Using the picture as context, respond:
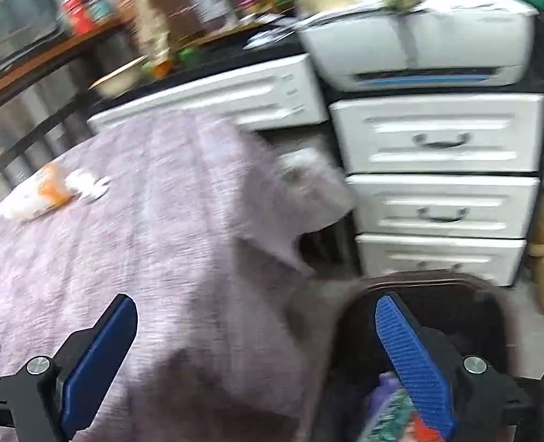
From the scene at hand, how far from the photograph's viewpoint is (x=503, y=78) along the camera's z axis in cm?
43.9

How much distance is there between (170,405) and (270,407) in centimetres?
11.2

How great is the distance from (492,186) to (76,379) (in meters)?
0.735

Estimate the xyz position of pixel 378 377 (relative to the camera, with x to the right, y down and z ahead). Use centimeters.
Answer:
(17.2, 25.1, 47.0)

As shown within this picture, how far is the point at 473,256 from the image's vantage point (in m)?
0.715

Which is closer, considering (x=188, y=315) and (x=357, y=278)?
(x=188, y=315)

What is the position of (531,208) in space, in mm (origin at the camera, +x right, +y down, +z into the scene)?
(575, -22, 566)

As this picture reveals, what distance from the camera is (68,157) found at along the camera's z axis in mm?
660

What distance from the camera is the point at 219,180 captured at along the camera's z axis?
313 millimetres

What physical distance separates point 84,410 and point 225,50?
836mm

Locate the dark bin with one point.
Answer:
[413, 298]

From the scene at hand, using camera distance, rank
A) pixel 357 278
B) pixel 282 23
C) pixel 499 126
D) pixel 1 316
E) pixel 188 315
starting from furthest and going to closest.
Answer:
pixel 357 278 → pixel 282 23 → pixel 499 126 → pixel 1 316 → pixel 188 315

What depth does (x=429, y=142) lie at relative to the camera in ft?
1.963

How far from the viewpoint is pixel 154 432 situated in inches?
7.17

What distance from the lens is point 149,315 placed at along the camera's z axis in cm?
20.5

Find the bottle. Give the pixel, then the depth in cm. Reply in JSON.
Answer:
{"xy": [39, 198], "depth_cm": 39.0}

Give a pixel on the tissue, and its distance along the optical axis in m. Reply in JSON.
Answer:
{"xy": [90, 183], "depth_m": 0.407}

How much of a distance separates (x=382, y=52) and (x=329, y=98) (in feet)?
0.546

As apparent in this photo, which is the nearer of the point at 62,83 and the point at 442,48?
the point at 442,48

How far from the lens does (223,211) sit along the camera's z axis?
0.889ft
